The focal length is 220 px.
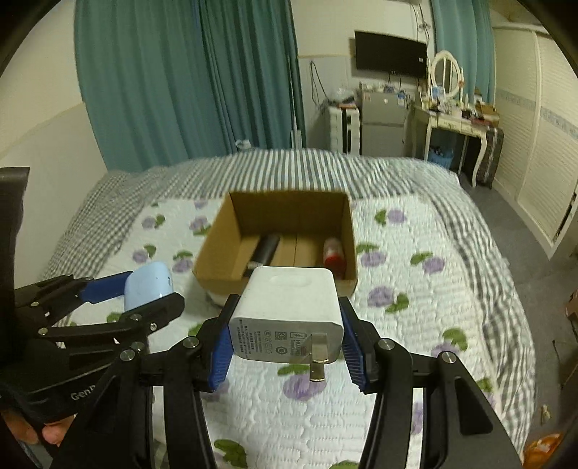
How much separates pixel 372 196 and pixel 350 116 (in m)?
1.482

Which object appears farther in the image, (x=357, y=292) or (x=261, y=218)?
(x=261, y=218)

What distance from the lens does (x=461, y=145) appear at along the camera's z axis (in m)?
1.744

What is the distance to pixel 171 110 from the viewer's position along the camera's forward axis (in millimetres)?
1316

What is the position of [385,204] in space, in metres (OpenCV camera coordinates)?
(0.223, -0.087, 0.473)

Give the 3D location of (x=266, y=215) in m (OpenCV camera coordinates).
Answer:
(-0.043, -0.052, 0.433)

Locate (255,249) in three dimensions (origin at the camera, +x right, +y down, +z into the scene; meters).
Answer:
(-0.064, 0.015, 0.430)

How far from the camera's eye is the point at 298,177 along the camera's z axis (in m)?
0.574

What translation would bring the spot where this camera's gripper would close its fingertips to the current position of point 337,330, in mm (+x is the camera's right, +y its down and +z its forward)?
(19, 1, -43)

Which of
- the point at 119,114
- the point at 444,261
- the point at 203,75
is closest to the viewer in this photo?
the point at 444,261

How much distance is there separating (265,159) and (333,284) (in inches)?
24.82

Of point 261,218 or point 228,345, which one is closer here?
point 228,345

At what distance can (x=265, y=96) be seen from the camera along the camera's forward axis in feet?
6.342

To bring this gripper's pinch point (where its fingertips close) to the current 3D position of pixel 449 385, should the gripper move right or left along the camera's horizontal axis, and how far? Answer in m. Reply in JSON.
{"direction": "right", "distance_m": 0.053}

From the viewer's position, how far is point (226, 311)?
3.88 inches

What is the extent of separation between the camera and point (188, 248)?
460 millimetres

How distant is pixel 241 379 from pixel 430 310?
29.3cm

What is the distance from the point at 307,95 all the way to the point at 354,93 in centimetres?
52.9

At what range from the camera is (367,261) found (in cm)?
39.5

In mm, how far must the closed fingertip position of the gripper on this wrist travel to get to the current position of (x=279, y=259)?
291

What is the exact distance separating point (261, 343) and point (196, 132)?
209.4 cm

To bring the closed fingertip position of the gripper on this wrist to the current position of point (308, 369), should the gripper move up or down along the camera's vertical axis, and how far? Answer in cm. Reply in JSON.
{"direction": "down", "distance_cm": 12.4}

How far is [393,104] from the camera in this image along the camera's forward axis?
150.4cm

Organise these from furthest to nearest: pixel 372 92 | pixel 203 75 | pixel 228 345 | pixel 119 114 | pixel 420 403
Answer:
pixel 203 75
pixel 372 92
pixel 119 114
pixel 420 403
pixel 228 345

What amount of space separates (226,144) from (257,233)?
7.325ft

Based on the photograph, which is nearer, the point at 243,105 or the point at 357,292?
the point at 357,292

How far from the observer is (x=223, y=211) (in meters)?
0.374
